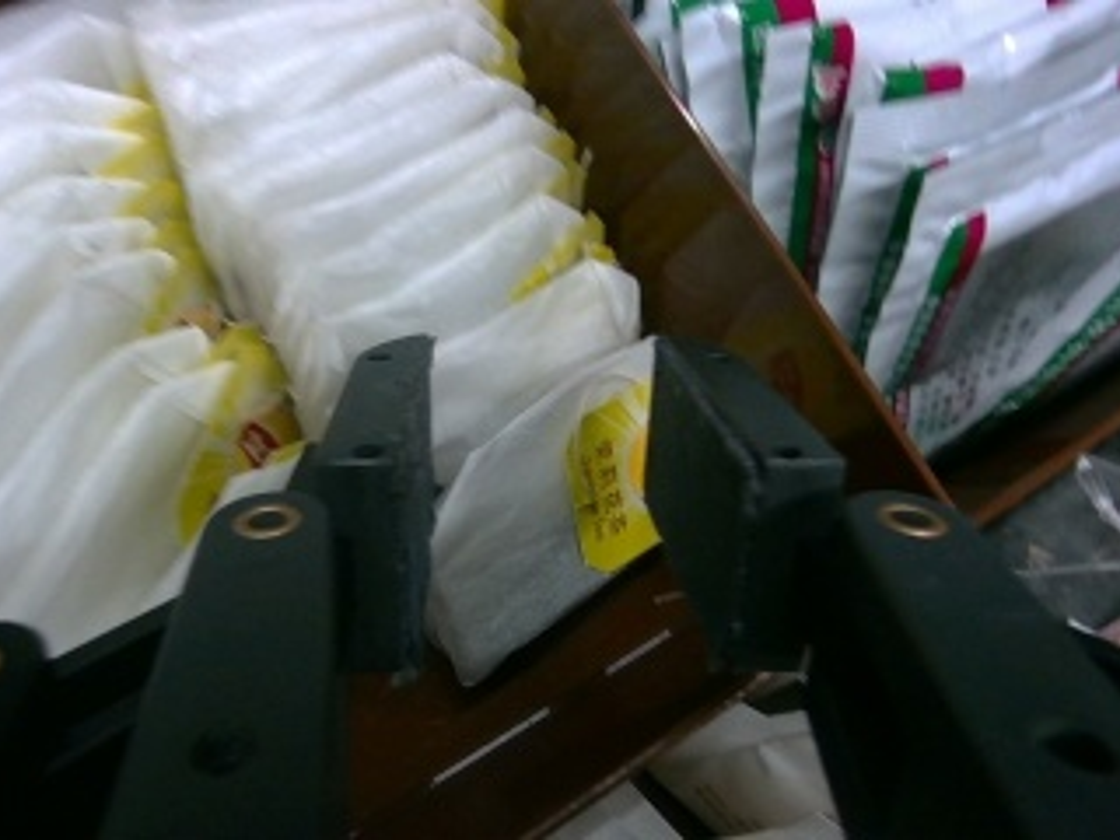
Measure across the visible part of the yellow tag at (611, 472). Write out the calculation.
Physical size ≈ 2.7 cm
Edges: (606, 399), (618, 567)
Apparent size = √((618 - 606)² + (567 - 399)²) = 168 px
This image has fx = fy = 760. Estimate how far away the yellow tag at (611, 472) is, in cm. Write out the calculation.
Depth = focal length · physical size / apparent size = 760 · 2.7 / 168 = 12.2 cm
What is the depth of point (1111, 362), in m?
0.122
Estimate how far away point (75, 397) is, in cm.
9.4
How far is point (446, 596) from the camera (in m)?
0.104
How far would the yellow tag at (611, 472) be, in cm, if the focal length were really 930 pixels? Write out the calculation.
Depth = focal length · physical size / apparent size = 930 · 2.7 / 168 = 14.9 cm
